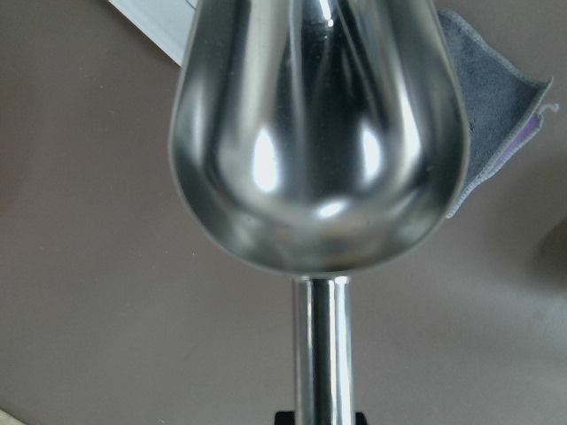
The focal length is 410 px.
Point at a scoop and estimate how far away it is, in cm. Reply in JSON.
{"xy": [320, 142], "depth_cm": 14.1}
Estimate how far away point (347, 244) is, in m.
0.139
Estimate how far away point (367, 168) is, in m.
0.144
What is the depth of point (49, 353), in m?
0.382
